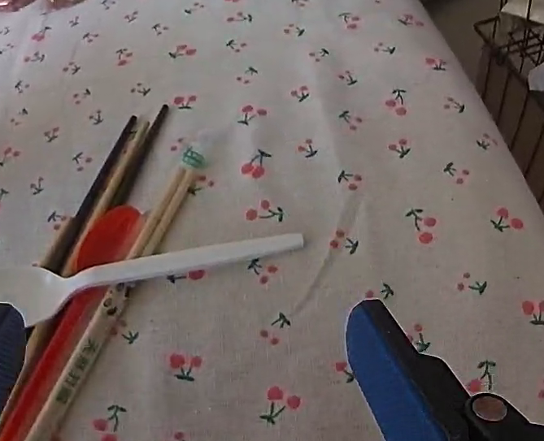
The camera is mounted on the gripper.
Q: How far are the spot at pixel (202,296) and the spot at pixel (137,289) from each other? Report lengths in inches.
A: around 1.2 in
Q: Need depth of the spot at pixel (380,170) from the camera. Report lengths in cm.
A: around 24.2 cm
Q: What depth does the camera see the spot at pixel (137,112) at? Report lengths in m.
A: around 0.283 m
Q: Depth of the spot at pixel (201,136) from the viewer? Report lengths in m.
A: around 0.267 m
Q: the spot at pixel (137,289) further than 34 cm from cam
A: no
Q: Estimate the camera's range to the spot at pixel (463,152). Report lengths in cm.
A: around 24.0 cm
